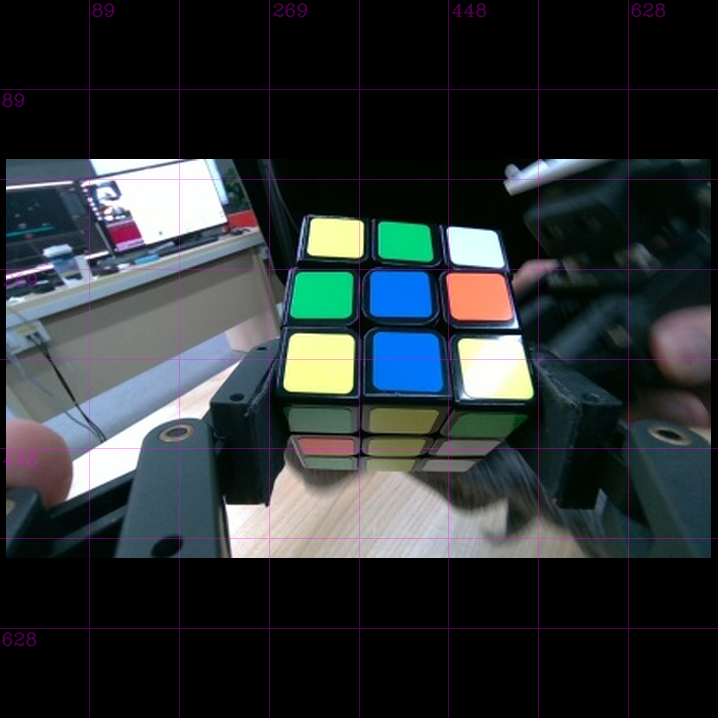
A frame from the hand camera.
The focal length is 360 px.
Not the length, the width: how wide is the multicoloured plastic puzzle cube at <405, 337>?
58 mm.
